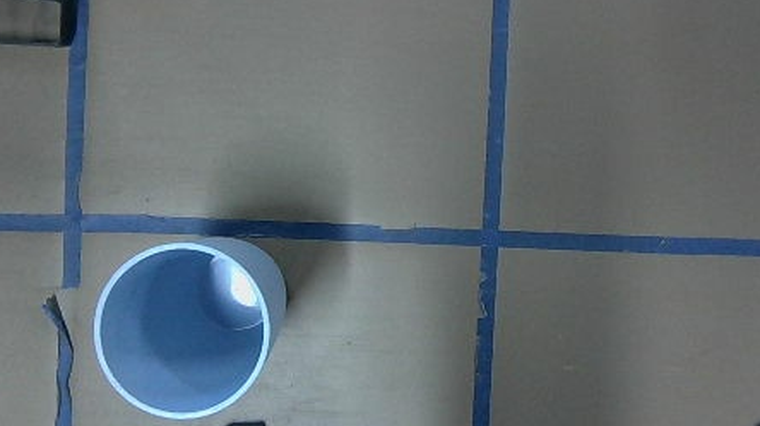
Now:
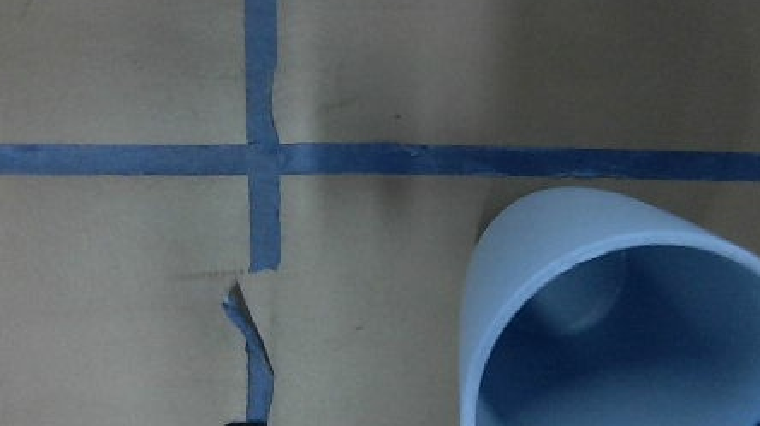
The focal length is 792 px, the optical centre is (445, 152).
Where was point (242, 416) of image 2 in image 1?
[53, 375]
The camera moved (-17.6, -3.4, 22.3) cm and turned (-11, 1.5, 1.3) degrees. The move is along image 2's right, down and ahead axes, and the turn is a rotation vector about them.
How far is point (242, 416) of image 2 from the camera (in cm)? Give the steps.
Match in image 1: (53, 375)
Lens distortion: small
Corrected for the turn = (53, 375) rotated by (11, -1.5, -1.3) degrees = (45, 228)
Parallax in x = 45 − 242 = -197 px
Pixels from centre = 45 − 445 = -400 px
Depth = (focal length × move right − pixels from centre × move ahead) / parallax = (792 × (-17.6) − (-400) × 22.3) / (-197) = (-13939.2 − (-8920)) / (-197) = -5019.2 / (-197) = 25.5 cm
